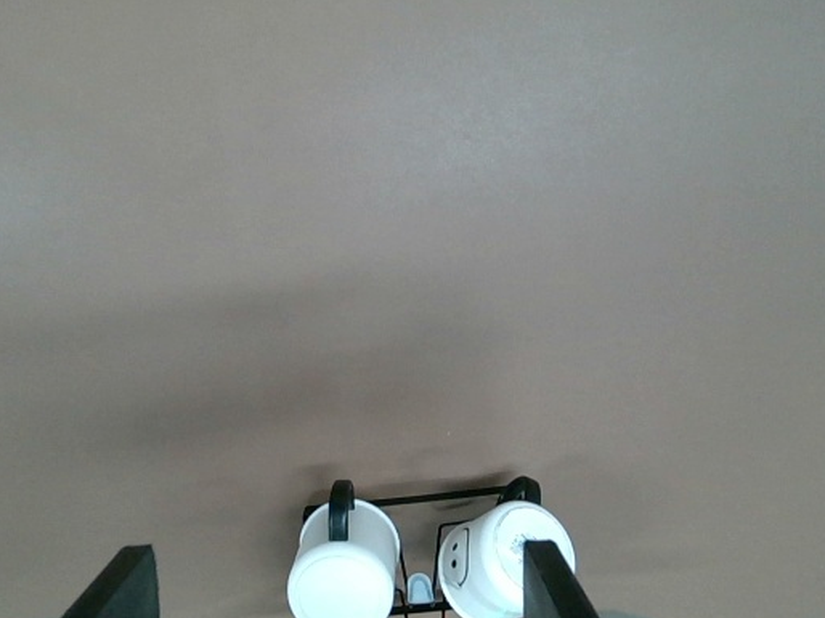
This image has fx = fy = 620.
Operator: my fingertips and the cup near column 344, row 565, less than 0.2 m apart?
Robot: no
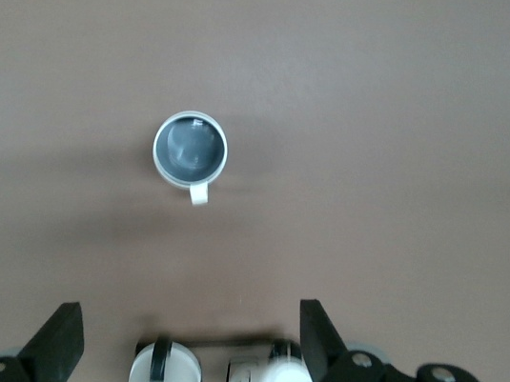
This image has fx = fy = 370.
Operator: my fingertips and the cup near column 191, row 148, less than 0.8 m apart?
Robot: yes
